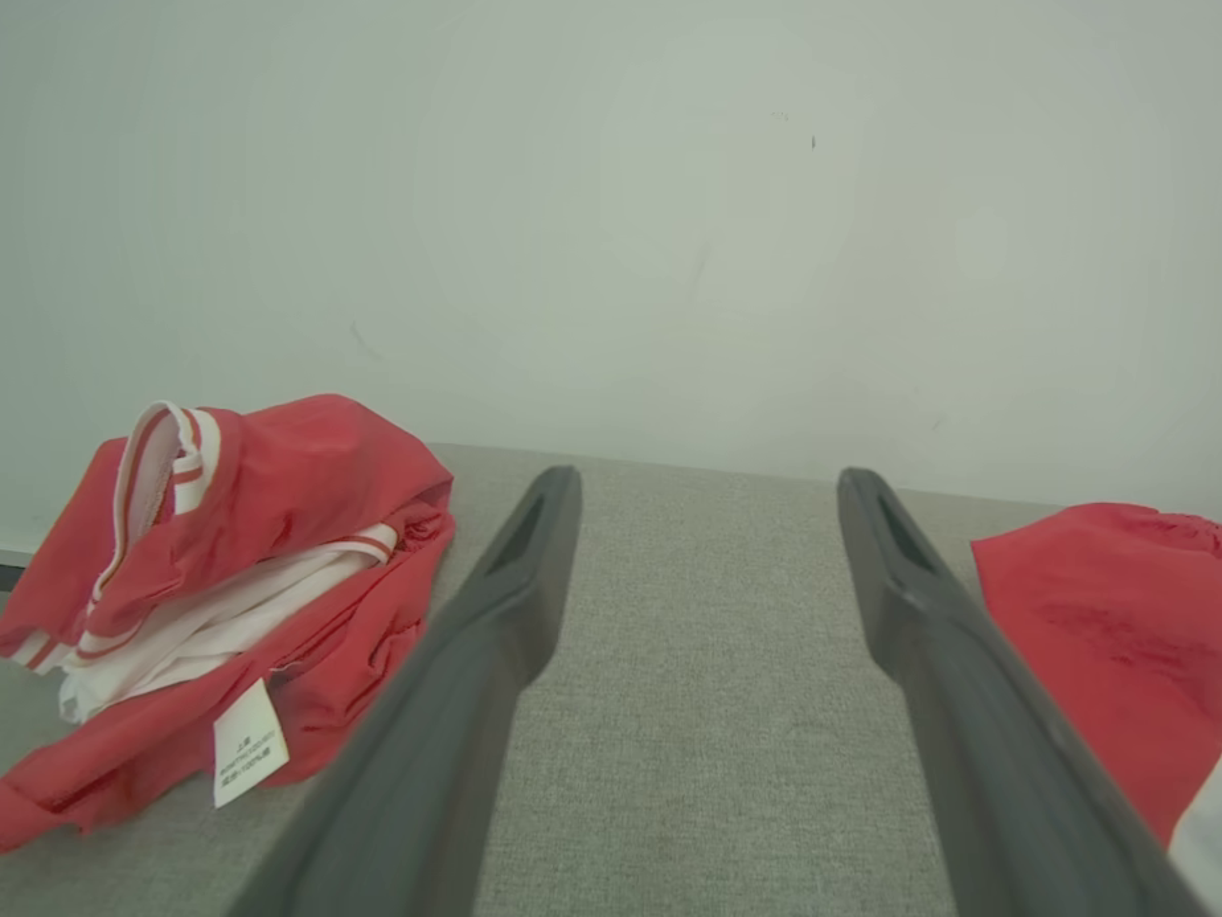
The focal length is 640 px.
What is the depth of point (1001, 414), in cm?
66.2
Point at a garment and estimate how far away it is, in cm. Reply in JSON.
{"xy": [236, 561], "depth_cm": 23.5}
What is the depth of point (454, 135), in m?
0.546
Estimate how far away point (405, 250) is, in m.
0.583
